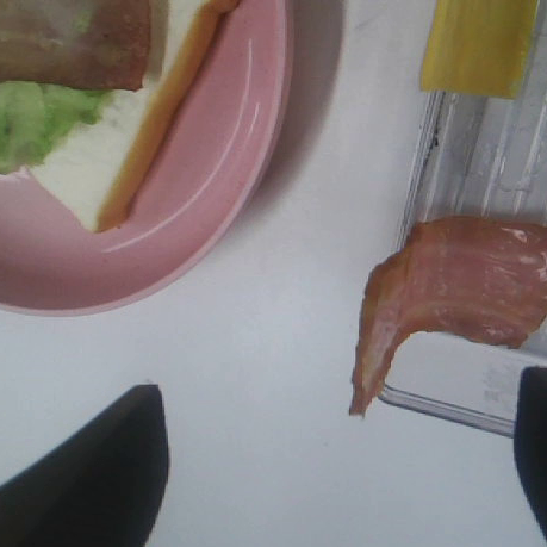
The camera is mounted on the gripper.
1. If a finger tracing straight across the picture must touch the brown bacon strip at pixel column 482, row 280 before the sandwich at pixel column 76, row 110, does it start from the right or left?
right
2. Suppose an object were set at the exact midpoint of the bread slice at pixel column 95, row 172 and the brown bacon strip at pixel column 482, row 280. Would it show up left of the bread slice at pixel column 95, row 172 in the image?
no
3. For a person standing where the camera is and facing the same way, which hand, right or left, is farther from the sandwich at pixel column 76, row 110?
right
4. A card covers exactly one half of the image, right or left. Which half must it be if the bread slice at pixel column 95, row 172 is showing?
right
